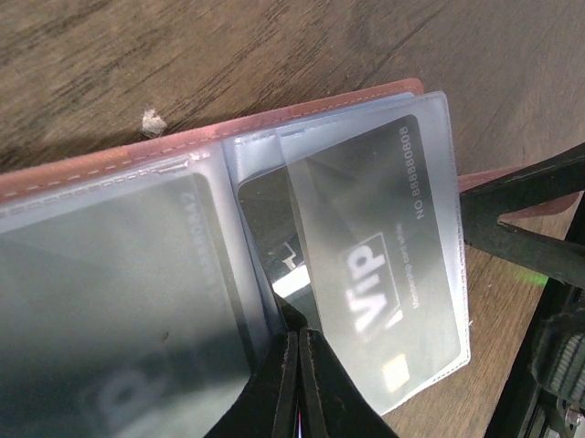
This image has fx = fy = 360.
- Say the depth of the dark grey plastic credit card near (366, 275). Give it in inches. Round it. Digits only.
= 4
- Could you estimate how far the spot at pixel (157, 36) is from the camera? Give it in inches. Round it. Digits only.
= 3
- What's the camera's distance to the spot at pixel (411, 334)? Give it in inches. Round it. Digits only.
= 4
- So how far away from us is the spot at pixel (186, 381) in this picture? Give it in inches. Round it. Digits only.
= 3
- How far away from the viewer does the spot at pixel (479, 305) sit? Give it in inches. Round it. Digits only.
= 7
